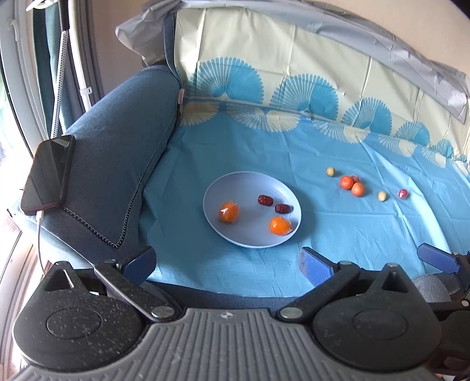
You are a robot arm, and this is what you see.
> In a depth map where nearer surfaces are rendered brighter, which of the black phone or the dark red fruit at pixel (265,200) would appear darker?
the dark red fruit
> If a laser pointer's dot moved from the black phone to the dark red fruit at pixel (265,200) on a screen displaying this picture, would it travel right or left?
right
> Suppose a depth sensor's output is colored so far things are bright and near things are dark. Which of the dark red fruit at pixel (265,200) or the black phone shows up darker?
the black phone
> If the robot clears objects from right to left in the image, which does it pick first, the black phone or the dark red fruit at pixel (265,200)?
the dark red fruit
